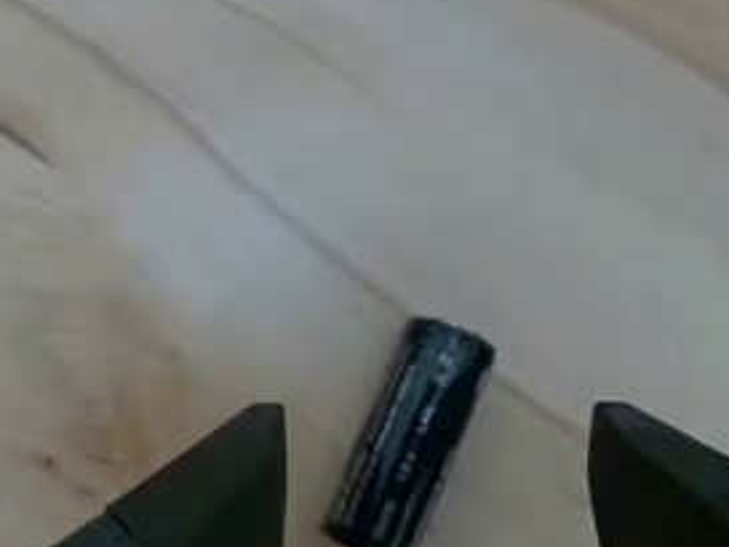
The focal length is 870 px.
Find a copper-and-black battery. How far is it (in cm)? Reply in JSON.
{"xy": [415, 425], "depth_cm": 12.2}
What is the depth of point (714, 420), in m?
0.136
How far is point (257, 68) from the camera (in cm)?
13.4
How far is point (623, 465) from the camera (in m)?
0.092
